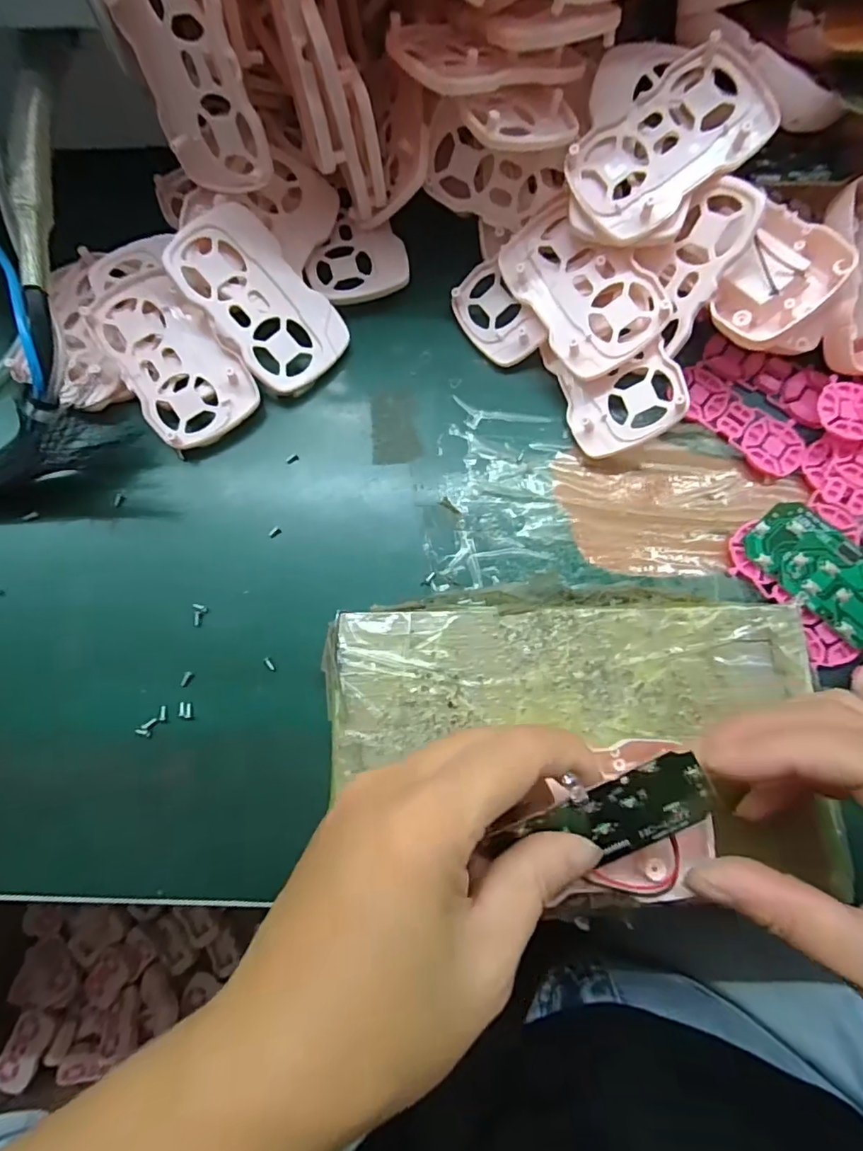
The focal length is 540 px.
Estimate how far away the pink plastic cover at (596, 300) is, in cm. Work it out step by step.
Opposite edges: (532, 218), (634, 356)
Real size ~ 8.6 cm
Apparent size = sqrt((634 - 532)**2 + (356 - 218)**2) = 172 px
Distance = focal length * real size / apparent size = 540 * 8.6 / 172 = 27.0 cm
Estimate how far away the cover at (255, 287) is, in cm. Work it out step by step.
Opposite edges: (190, 221), (323, 376)
Real size ~ 10.2 cm
Apparent size = sqrt((323 - 190)**2 + (376 - 221)**2) = 204 px
Distance = focal length * real size / apparent size = 540 * 10.2 / 204 = 27.0 cm
